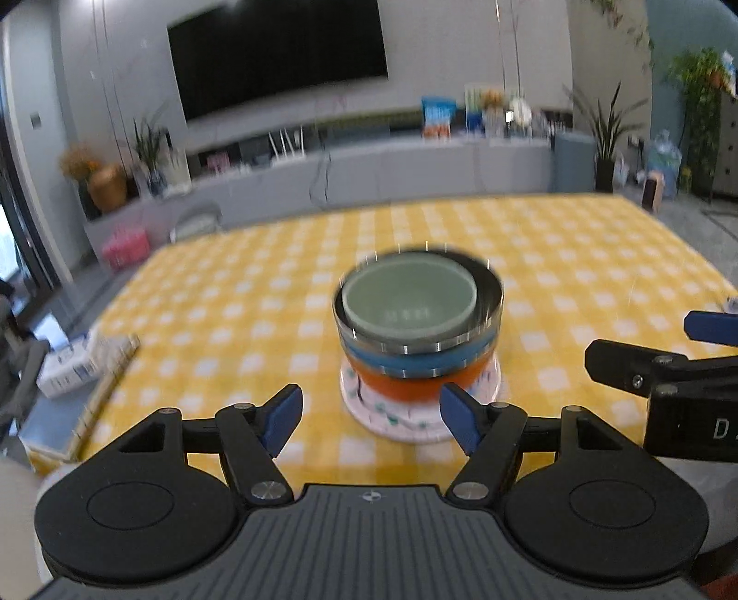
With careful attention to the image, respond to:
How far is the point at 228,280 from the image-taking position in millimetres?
498

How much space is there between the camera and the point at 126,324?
44.0cm

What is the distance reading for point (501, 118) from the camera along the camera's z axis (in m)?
1.51

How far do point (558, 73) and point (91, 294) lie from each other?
292.5 centimetres

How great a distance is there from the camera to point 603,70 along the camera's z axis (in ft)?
4.32

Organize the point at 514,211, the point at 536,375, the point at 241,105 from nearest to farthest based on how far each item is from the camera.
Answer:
the point at 536,375 < the point at 514,211 < the point at 241,105

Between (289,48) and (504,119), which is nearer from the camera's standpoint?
(289,48)

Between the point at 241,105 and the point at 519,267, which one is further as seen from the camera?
the point at 241,105

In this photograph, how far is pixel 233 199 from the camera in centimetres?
165.9

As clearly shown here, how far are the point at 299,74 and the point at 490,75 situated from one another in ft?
3.29

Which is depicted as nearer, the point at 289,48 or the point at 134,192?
the point at 289,48

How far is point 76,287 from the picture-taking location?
1599 mm

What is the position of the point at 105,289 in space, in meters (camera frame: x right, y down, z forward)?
(-1.468, -0.089, 1.490)

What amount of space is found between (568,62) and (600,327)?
77.21 inches

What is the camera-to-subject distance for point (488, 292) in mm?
248

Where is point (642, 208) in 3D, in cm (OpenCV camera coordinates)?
(148.9, -53.4, 140.2)

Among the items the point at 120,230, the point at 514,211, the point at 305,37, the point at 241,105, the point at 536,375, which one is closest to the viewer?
the point at 536,375

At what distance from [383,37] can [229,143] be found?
1.03m

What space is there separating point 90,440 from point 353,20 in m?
1.84

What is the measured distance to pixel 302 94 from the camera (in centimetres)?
155.1

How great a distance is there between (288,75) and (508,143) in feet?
3.82

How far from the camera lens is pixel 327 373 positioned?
0.32m

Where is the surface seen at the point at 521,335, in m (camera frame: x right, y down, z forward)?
(0.153, 0.030, 0.330)
